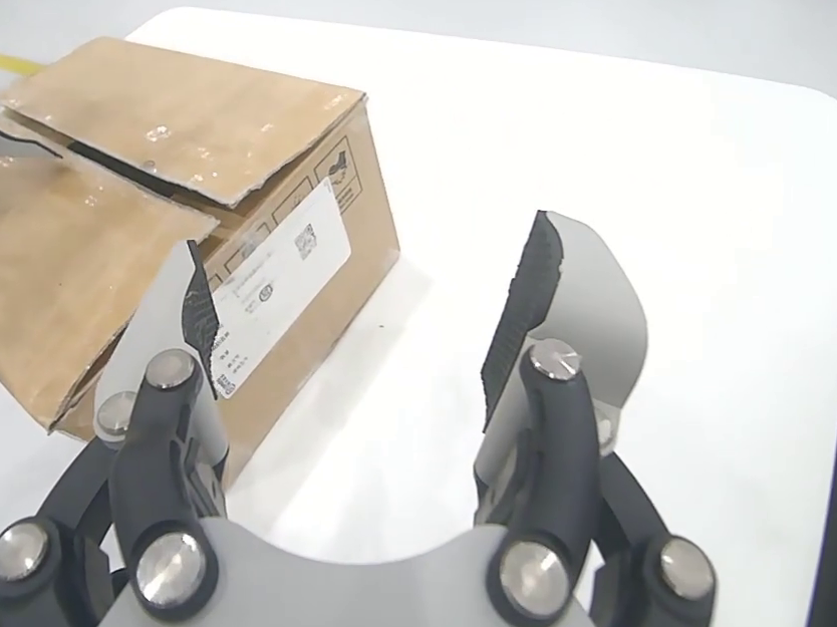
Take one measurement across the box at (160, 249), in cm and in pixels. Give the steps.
Physical span: about 23.9 cm
Endpoints: (0, 380), (356, 91)
Span in the image = sqrt((356 - 0)^2 + (380 - 91)^2) = 459 px
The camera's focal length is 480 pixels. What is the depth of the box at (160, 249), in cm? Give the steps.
Depth = focal length * physical span / span in the image = 480 * 23.9 / 459 = 25.0 cm
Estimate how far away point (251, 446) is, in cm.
32.8
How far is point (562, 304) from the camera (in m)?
0.091
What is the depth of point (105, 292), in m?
0.235
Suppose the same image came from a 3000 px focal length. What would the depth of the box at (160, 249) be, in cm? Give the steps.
Depth = focal length * physical span / span in the image = 3000 * 23.9 / 459 = 156.2 cm
